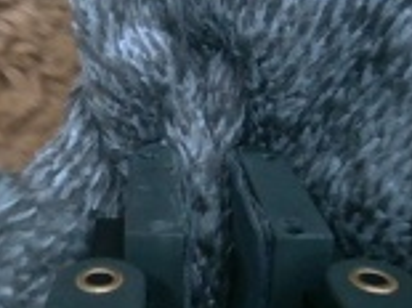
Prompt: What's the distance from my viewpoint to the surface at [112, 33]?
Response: About 10 cm.

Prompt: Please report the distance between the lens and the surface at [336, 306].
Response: About 7 cm.

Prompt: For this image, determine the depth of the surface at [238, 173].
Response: About 9 cm.

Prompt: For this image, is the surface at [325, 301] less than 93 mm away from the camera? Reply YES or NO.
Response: YES.

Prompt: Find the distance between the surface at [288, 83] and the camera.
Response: About 10 cm.

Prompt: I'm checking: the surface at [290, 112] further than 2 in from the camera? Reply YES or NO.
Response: YES.

